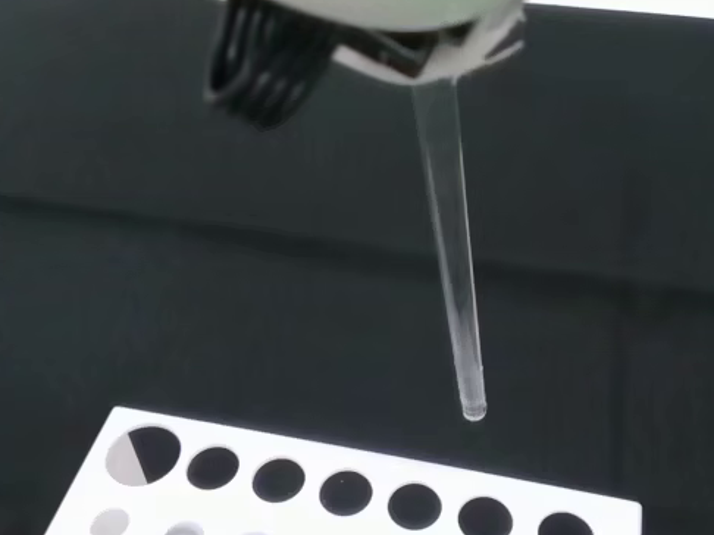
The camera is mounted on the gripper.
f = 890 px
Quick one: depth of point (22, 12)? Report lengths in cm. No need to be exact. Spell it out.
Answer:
eighty-three centimetres
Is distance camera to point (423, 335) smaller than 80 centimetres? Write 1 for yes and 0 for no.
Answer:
1
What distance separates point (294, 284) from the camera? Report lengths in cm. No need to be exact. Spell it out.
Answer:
fifty-eight centimetres
